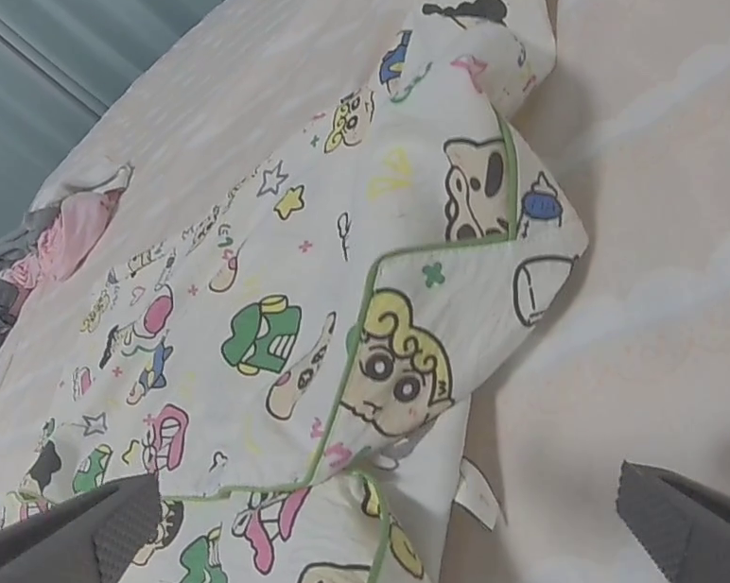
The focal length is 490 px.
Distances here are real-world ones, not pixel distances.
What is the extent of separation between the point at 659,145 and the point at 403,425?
0.459ft

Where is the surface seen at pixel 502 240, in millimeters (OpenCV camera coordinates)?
(44, -16, 153)

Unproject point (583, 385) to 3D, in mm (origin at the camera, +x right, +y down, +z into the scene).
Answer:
(70, 31, 148)

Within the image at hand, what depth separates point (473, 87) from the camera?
0.145m

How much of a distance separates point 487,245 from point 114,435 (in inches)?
11.80

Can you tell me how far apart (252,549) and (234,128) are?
41.3 cm

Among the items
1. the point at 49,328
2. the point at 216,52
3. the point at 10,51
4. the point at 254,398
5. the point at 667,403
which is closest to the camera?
the point at 667,403

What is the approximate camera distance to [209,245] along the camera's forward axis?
34.6 cm

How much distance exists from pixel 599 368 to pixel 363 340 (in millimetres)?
76

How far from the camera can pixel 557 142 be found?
196 mm

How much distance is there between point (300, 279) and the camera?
0.256 meters

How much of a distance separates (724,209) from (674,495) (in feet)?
0.361

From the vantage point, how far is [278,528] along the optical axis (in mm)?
171

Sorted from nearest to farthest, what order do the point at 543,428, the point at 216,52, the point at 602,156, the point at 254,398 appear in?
the point at 543,428 < the point at 602,156 < the point at 254,398 < the point at 216,52

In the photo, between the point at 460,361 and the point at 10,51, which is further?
the point at 10,51

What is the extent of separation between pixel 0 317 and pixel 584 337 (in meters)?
0.942

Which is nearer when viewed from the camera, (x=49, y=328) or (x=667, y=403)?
(x=667, y=403)

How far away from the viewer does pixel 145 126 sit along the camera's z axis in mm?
836

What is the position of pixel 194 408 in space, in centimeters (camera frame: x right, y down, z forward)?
(-9.5, 6.7, 26.5)

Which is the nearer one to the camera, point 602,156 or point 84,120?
point 602,156

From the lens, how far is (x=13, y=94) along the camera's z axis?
144.1 cm

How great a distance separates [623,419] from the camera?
136 mm

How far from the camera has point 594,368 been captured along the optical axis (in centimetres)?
14.8
